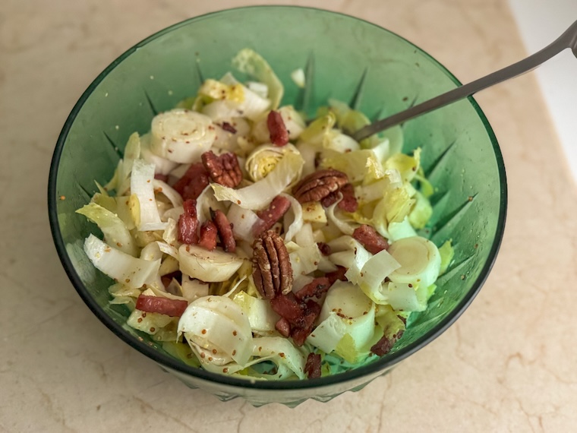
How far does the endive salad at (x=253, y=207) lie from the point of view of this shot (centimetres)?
46.1 centimetres.

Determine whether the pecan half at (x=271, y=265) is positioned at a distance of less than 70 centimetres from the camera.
yes

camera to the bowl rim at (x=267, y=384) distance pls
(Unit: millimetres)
Its depth is about 380 millimetres.

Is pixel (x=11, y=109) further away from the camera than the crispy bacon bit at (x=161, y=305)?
yes

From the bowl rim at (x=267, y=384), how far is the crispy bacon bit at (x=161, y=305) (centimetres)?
7.2 centimetres

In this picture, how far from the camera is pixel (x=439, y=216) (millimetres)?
I'd estimate 495 millimetres.

